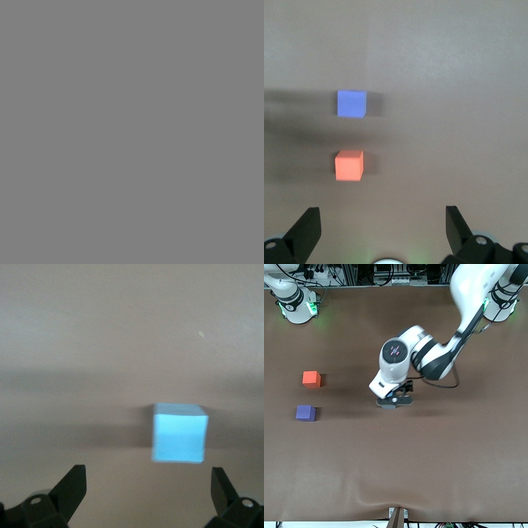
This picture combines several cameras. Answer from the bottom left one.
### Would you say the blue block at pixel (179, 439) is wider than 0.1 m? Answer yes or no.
no

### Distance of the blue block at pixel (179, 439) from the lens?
9.9 in

